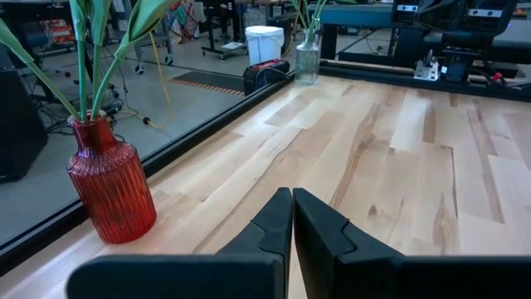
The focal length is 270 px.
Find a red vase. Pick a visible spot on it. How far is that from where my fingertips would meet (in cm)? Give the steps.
Where the fingertips would meet: pixel (292, 199), depth ≈ 11.0 cm
Red vase: pixel (104, 167), depth ≈ 22.9 cm
Ahead = object depth - fingertip depth = 22.9 - 11.0 = 11.9 cm
Right of the fingertips ≈ -15.1 cm
Down from the fingertips ≈ -0.6 cm
Total distance = √(ahead² + right² + down²) = √(11.9² + (-15.1)² + (-0.6)²) = 19.2 cm
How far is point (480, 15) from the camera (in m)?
0.422
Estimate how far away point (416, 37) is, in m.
0.910
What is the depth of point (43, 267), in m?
0.246
